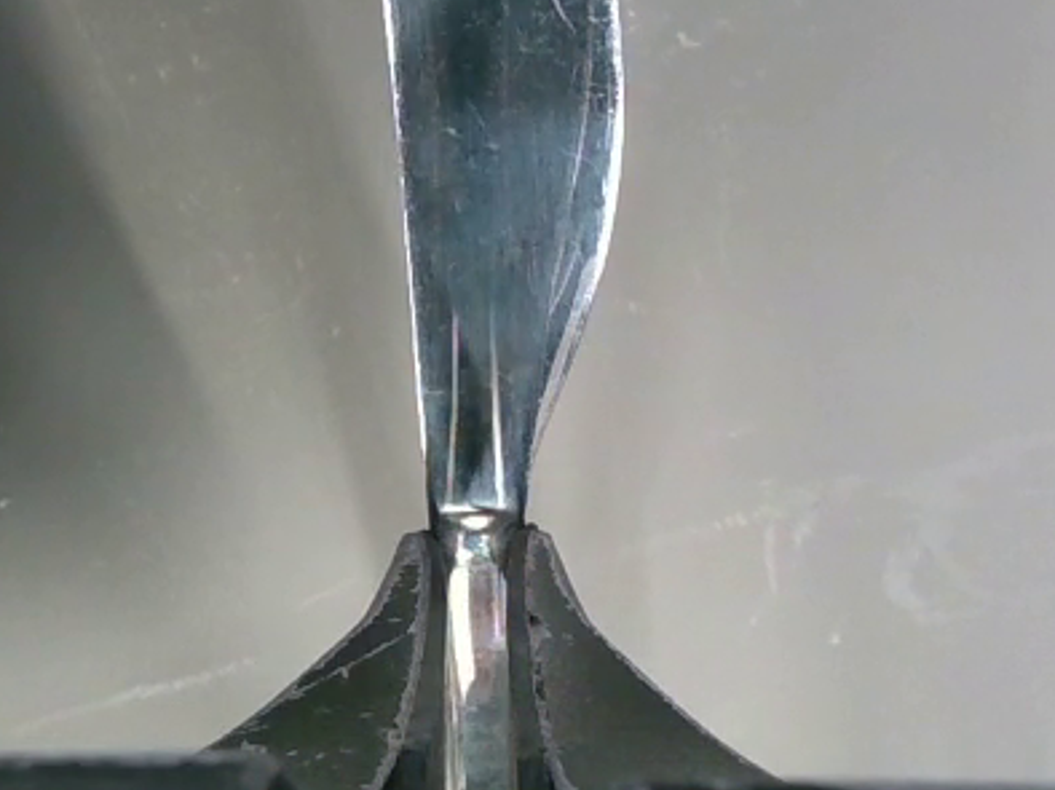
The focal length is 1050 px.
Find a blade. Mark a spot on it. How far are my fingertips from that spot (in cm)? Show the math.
Where the fingertips would meet: pixel (484, 553), depth ≈ 14.9 cm
Blade: pixel (488, 108), depth ≈ 12.5 cm
Ahead = object depth − fingertip depth = 12.5 − 14.9 = -2.4 cm
Right of the fingertips ≈ 0.1 cm
Down from the fingertips ≈ -5.6 cm
Distance = √(ahead² + right² + down²) = √((-2.4)² + 0.1² + (-5.6)²) = 6.1 cm
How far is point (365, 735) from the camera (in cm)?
7.9
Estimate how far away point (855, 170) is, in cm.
19.2
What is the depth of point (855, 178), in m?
0.192
